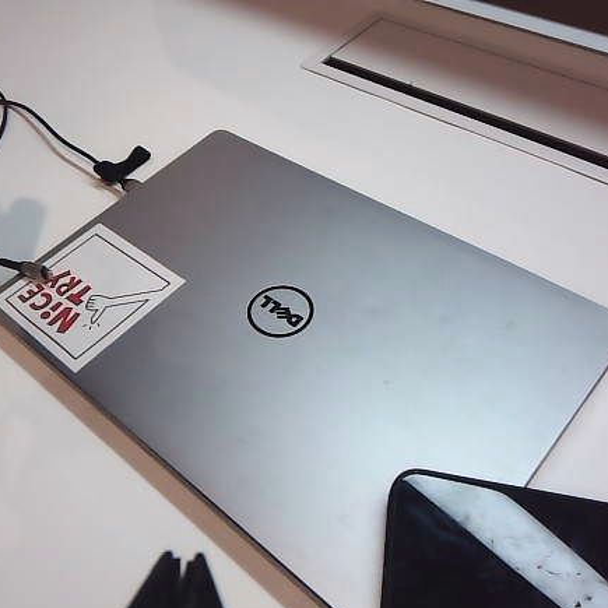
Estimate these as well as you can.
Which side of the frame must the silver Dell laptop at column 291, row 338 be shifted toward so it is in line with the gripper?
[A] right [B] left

[B]

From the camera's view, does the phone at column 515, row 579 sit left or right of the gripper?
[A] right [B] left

[A]

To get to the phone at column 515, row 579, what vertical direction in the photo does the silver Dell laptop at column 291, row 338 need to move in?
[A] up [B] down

[B]

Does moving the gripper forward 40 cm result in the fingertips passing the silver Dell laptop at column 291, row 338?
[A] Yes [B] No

[A]

